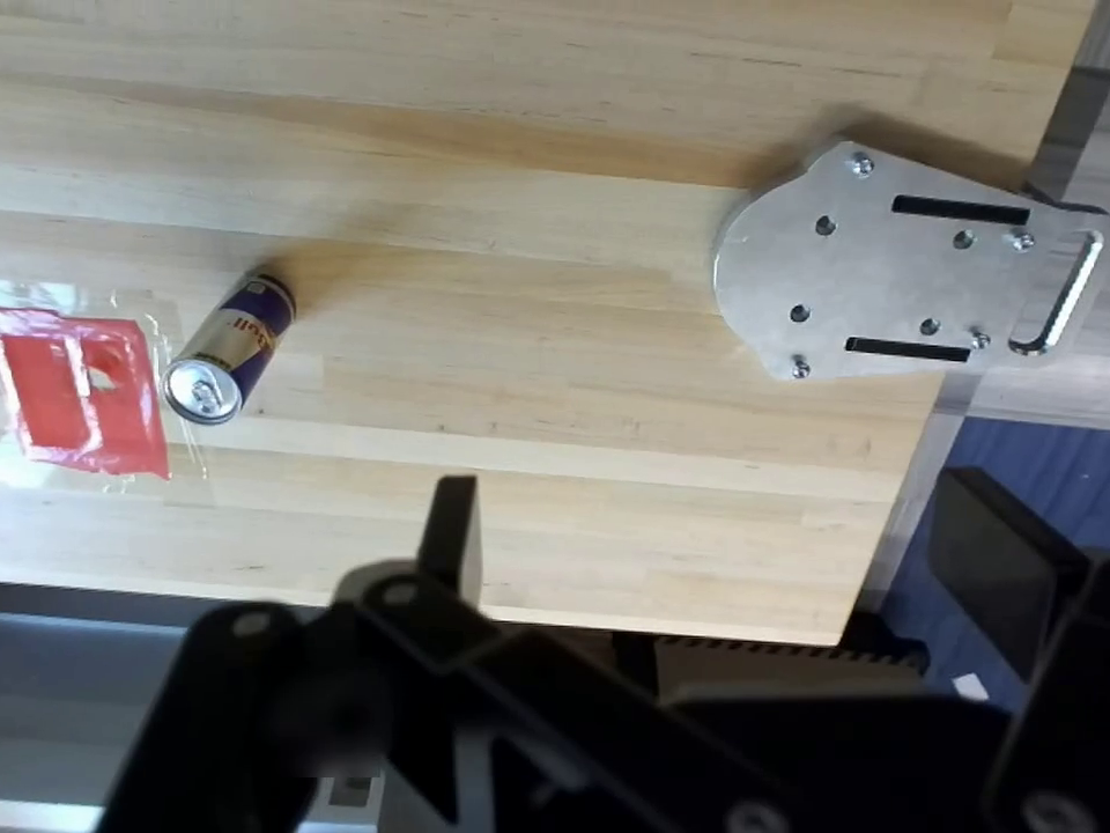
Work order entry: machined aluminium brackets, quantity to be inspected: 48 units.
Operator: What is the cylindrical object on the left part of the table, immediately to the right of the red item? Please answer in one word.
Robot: Can
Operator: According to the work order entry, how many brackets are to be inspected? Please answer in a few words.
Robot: 48 units
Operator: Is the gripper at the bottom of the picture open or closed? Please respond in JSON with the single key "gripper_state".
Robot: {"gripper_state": "open"}
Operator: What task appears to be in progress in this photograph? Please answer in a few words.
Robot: Robotic manipulation of tabletop objects
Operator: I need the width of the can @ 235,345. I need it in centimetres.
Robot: 4.9 cm
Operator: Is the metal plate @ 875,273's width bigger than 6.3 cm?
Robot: yes
